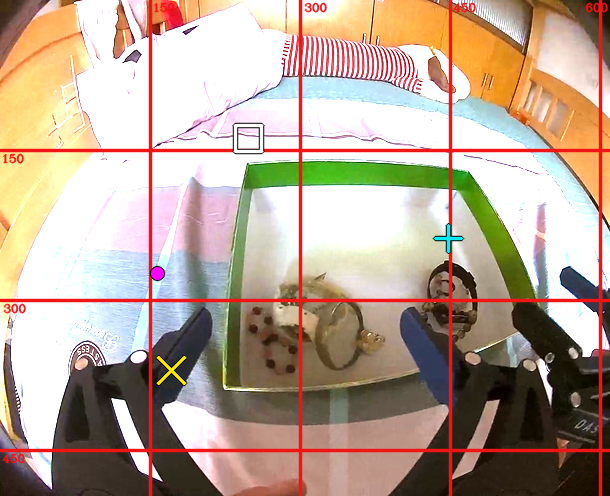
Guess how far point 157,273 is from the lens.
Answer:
About 227 millimeters
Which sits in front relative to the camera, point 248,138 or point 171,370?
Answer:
Point 171,370
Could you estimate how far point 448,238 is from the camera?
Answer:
About 264 millimeters
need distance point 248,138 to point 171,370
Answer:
About 409 millimeters
